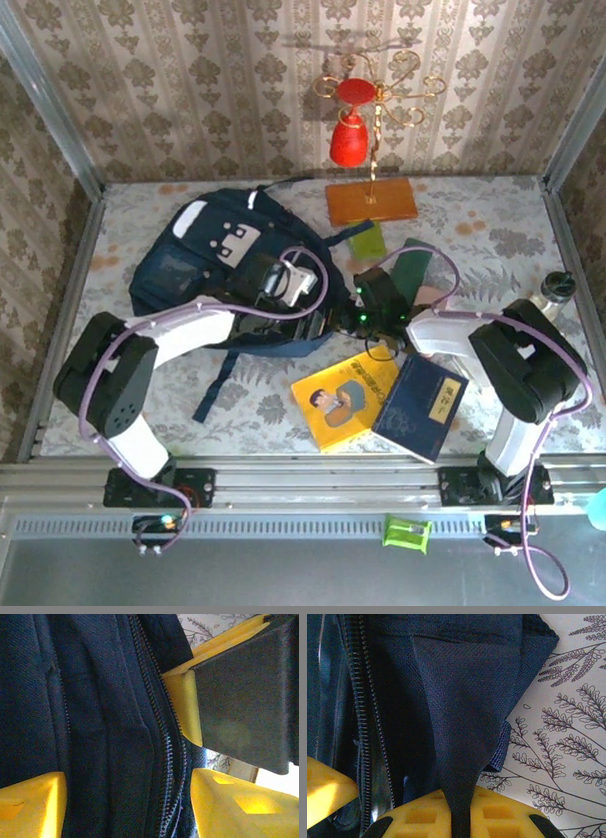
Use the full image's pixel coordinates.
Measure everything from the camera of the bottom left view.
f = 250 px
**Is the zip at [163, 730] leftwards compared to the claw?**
No

